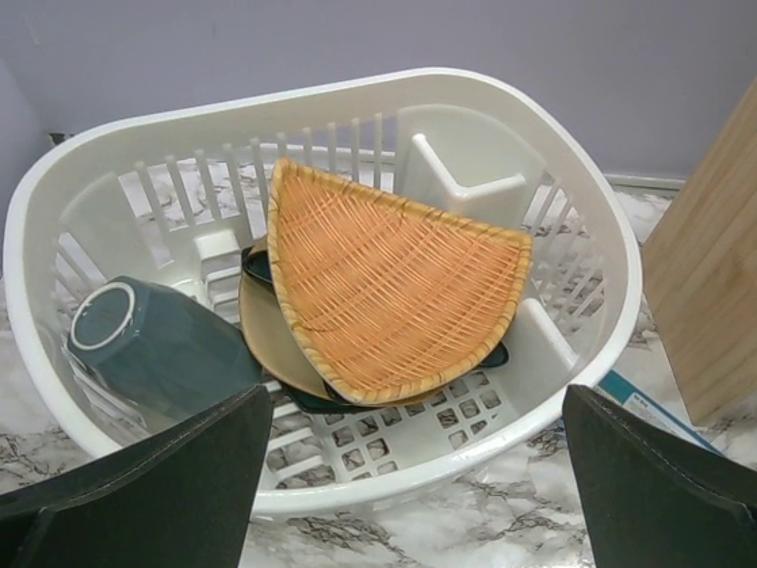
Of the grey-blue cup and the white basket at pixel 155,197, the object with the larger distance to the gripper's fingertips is the white basket.
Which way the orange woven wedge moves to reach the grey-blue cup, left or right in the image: left.
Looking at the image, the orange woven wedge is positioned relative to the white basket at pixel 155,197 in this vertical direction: down.
